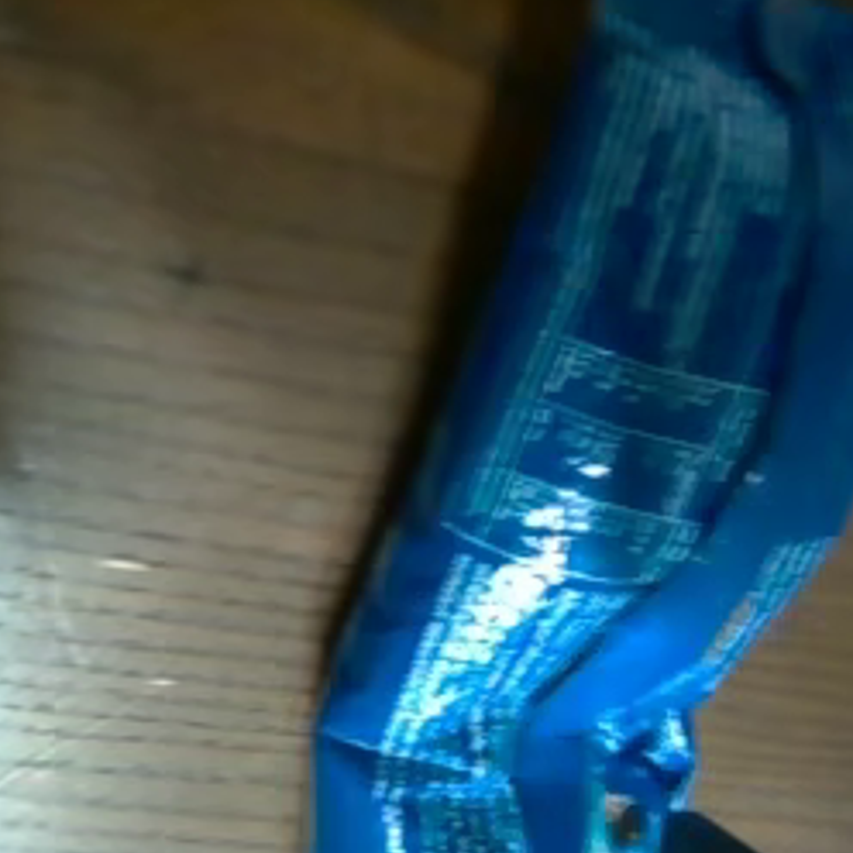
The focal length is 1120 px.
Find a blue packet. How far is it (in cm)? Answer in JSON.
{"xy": [724, 294], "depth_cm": 10.8}
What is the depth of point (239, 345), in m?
0.13
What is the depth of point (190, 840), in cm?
15.6
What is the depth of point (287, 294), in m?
0.12
